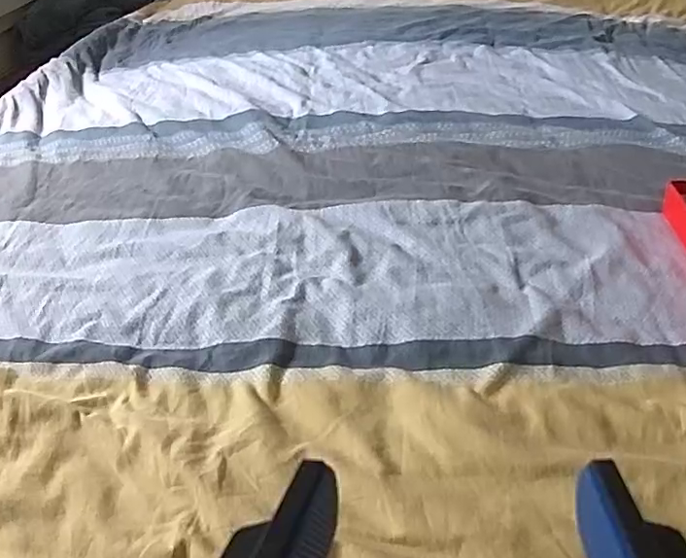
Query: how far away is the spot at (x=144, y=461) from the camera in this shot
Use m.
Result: About 0.35 m
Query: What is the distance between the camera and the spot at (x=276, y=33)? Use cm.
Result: About 116 cm
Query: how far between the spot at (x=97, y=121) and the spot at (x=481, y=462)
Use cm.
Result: About 78 cm
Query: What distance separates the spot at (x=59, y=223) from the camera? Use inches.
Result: About 24 in
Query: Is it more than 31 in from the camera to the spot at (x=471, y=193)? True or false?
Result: False
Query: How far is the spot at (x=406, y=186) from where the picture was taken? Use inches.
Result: About 23 in
